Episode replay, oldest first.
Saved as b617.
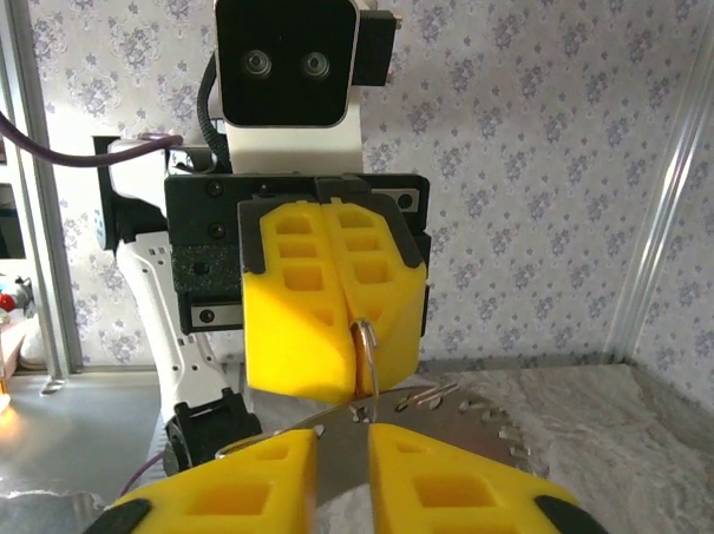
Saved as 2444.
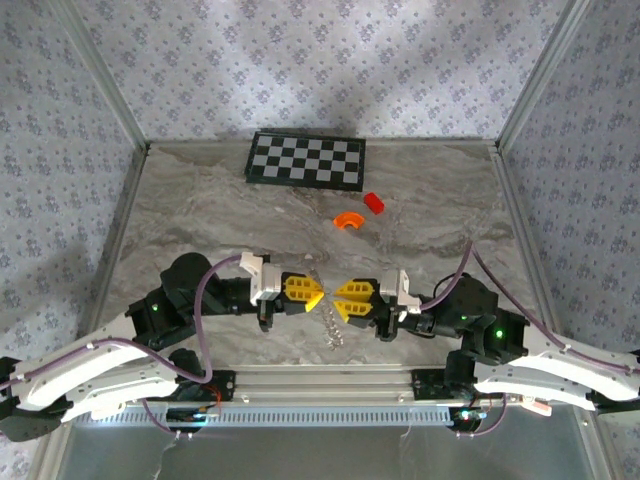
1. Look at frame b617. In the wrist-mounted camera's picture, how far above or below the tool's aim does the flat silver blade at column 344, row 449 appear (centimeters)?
down by 1.2 cm
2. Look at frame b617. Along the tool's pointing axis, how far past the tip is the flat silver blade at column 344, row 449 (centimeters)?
1.1 cm
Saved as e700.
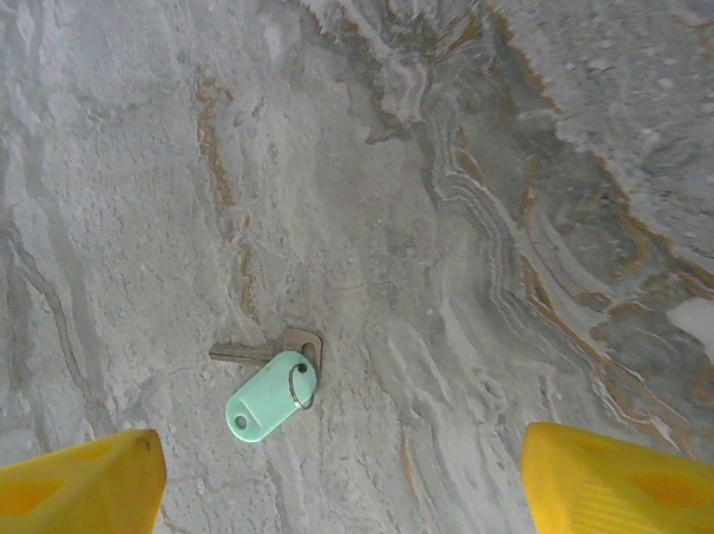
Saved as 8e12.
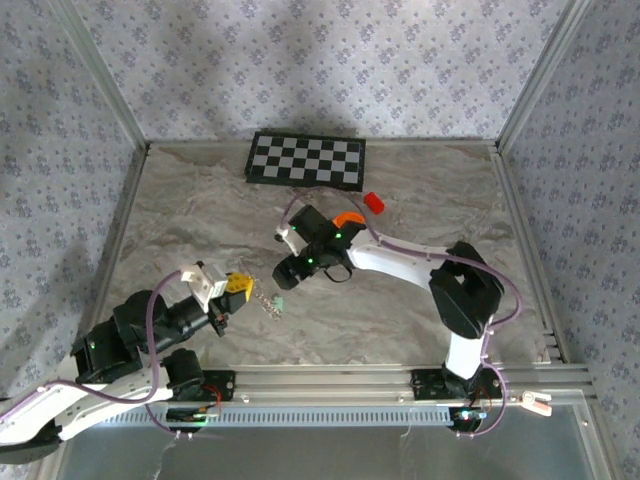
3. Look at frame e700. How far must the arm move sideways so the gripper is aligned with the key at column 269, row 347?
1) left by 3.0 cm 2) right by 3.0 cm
1
